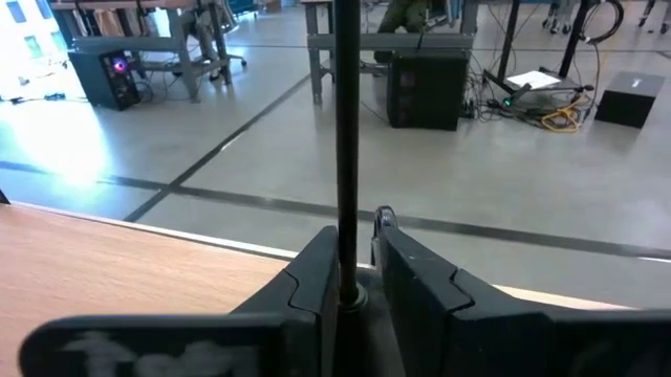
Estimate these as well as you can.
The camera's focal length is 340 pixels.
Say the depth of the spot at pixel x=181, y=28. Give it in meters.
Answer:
roughly 2.98 metres
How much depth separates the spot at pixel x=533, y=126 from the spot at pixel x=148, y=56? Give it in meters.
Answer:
roughly 1.03 metres
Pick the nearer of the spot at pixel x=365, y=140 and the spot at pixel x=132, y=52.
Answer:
the spot at pixel x=365, y=140
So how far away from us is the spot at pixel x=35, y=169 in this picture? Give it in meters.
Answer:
roughly 2.18 metres
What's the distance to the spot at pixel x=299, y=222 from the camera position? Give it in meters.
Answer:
roughly 1.60 metres
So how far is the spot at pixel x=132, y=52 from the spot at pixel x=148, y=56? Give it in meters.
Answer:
roughly 0.24 metres
